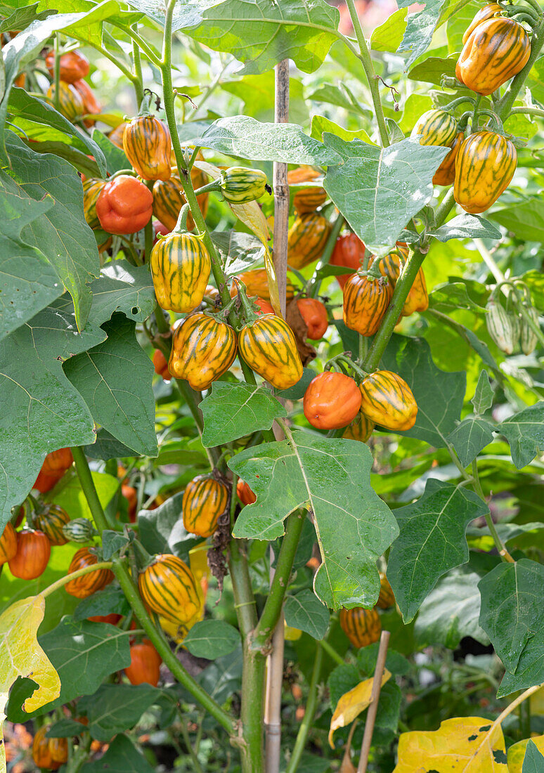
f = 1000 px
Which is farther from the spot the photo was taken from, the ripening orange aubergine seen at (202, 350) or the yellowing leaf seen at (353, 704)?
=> The yellowing leaf
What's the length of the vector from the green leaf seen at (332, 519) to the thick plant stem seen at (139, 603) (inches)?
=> 9.9 inches
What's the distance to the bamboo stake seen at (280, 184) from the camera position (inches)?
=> 35.6 inches
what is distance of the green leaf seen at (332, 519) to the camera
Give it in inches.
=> 30.8 inches
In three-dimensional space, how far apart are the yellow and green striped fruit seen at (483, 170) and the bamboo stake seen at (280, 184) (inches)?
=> 7.8 inches
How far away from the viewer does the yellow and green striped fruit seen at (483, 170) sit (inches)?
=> 30.8 inches
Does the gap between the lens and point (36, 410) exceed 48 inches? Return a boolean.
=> False
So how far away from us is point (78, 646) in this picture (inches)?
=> 37.3 inches
